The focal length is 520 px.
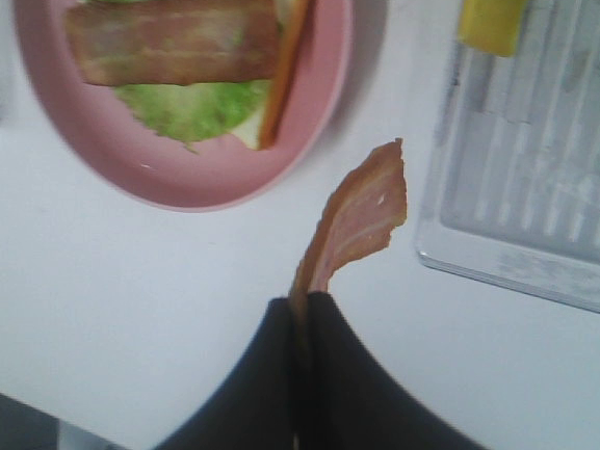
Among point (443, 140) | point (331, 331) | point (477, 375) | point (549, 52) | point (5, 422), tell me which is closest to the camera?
point (331, 331)

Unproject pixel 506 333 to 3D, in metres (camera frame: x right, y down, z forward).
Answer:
(0.111, 0.058, 0.287)

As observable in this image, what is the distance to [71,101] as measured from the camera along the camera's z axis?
318 mm

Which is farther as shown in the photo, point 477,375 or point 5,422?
point 5,422

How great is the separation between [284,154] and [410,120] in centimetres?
6.9

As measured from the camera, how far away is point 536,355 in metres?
0.285

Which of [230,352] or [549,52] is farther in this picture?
[230,352]

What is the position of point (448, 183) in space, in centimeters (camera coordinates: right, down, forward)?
(7.9, -2.2, 27.6)

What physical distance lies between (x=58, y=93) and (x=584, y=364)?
1.096 feet

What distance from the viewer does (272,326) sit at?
0.334ft

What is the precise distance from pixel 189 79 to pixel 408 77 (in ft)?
0.379

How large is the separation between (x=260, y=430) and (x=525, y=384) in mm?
262

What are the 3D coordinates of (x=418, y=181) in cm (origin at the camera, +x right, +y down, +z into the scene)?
(6.4, -2.4, 28.1)

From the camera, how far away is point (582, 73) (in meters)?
0.243

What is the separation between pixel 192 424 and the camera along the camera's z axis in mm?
73

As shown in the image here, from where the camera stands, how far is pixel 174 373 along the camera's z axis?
369mm

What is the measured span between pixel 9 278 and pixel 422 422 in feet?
1.325

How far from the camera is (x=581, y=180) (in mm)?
256

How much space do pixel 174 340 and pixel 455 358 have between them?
7.27 inches

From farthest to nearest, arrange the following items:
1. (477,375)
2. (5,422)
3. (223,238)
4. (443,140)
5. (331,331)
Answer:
(5,422)
(223,238)
(477,375)
(443,140)
(331,331)

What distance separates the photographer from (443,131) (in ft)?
0.886

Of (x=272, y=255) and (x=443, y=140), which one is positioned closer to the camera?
(x=443, y=140)

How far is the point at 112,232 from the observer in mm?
355
